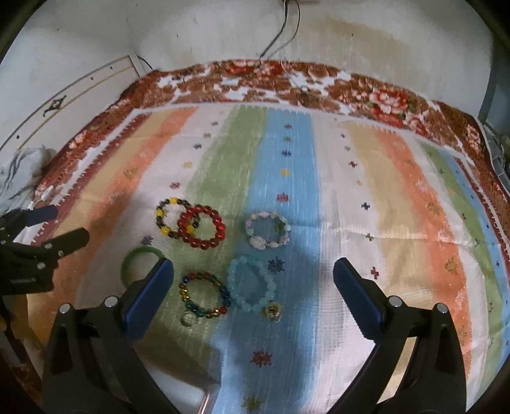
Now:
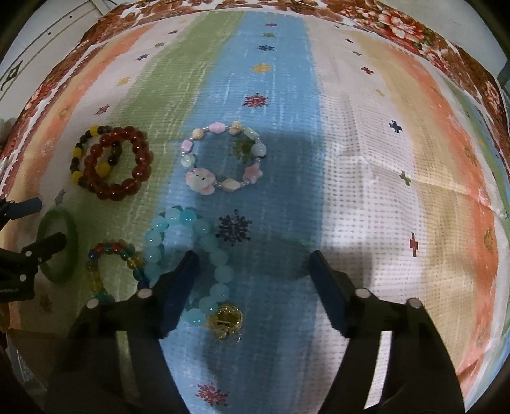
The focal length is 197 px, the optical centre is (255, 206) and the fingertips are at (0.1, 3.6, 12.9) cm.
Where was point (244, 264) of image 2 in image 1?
[281, 281]
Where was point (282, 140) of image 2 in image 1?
[298, 222]
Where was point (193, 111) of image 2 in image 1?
[247, 201]
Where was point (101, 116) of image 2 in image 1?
[176, 190]
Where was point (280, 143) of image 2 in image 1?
[298, 224]
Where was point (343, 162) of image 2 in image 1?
[330, 232]
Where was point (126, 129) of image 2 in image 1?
[206, 207]
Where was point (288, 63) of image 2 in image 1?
[301, 168]
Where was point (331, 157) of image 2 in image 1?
[324, 230]
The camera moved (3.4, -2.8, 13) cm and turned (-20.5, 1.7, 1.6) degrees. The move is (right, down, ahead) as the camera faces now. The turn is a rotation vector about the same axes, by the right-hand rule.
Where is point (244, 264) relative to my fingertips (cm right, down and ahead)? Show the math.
Same point in image 1: (281, 281)
Lens distortion: too large to triangulate
Depth by eye ≈ 11.4 cm
Right of the camera ≈ -0.7 cm
Down from the camera ≈ 3.5 cm
From the fingertips = (right, down, depth) − fingertips = (-0.7, 3.5, 11.4) − (0.1, 3.6, 12.9) = (-0.8, -0.1, -1.5) cm
Between the fingers? yes
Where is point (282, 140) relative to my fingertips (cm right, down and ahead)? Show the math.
Same point in image 1: (298, 222)
Lens distortion: too large to triangulate
Depth by eye ≈ 14.2 cm
Right of the camera ≈ 2.1 cm
Down from the camera ≈ -5.0 cm
From the fingertips = (right, down, depth) − fingertips = (2.1, -5.0, 14.2) − (0.1, 3.6, 12.9) = (2.0, -8.6, 1.3) cm
Between the fingers? no
